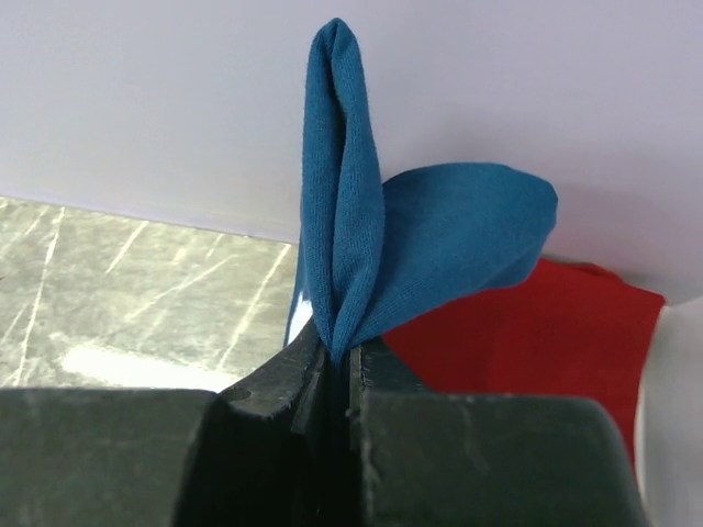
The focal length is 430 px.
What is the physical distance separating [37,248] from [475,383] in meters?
0.436

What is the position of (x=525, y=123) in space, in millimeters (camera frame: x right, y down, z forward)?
(78, -65, 203)

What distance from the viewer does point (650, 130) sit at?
19.2 cm

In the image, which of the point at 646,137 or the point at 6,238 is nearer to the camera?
the point at 646,137

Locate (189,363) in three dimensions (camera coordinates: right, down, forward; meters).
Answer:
(-0.154, 0.092, 0.387)

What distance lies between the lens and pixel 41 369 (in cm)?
39.0

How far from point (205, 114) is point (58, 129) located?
129 millimetres

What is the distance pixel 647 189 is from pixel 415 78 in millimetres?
147

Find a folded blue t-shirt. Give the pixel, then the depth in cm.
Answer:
(417, 247), 12.4 cm

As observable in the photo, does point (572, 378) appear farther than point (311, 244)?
Yes

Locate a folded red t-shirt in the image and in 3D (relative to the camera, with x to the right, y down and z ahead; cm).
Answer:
[549,324], at (14.9, 5.0, 33.8)

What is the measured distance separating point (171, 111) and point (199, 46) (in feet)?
0.220

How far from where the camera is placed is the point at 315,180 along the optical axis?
0.112 m

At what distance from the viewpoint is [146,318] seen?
0.402m

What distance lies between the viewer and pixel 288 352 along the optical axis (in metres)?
0.100

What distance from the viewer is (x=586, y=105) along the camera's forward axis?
0.185 metres

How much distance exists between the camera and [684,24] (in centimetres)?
14.3

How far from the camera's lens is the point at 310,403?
0.230ft

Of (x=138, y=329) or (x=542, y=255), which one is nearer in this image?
(x=542, y=255)
